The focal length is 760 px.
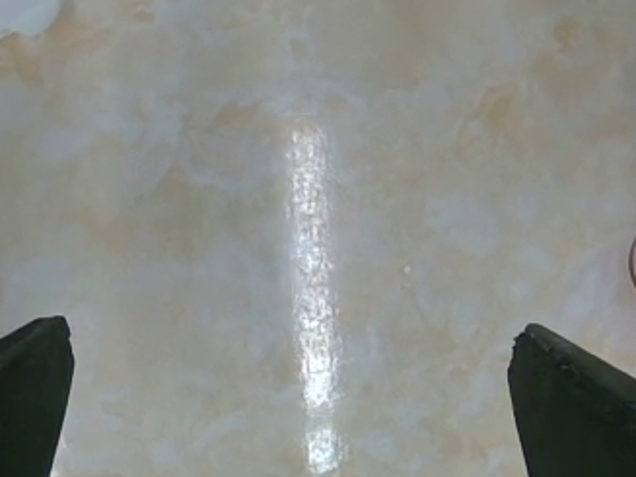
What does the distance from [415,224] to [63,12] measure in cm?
15.8

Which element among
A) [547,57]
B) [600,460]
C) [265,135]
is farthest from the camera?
[547,57]

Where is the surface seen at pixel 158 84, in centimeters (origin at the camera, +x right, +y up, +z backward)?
(-5.7, 5.5, -27.1)

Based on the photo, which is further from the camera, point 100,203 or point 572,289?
point 572,289

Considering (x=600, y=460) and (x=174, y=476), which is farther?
(x=174, y=476)

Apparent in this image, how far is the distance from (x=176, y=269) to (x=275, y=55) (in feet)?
0.290

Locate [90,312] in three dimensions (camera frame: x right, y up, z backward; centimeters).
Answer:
(-8.2, -2.6, -26.9)

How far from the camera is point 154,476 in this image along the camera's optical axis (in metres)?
0.284

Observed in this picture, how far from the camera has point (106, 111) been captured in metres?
0.265

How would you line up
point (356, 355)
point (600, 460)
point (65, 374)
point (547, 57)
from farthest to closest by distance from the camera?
point (547, 57)
point (356, 355)
point (65, 374)
point (600, 460)

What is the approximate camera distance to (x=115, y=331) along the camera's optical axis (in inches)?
10.74

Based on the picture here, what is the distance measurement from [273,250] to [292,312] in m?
0.026

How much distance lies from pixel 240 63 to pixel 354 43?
0.048 metres

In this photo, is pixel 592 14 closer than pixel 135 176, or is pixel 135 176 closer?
pixel 135 176

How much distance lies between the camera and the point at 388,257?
1.028 ft

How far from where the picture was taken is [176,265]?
0.280 metres

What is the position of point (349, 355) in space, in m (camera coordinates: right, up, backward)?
(0.012, -0.048, -0.311)

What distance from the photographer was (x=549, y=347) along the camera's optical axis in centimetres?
12.9

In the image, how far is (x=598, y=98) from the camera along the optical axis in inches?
13.67

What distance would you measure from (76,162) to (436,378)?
0.569 feet

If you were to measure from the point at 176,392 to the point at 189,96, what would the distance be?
11.0cm

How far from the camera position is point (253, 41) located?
0.283 meters

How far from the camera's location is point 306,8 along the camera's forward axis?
0.290 metres
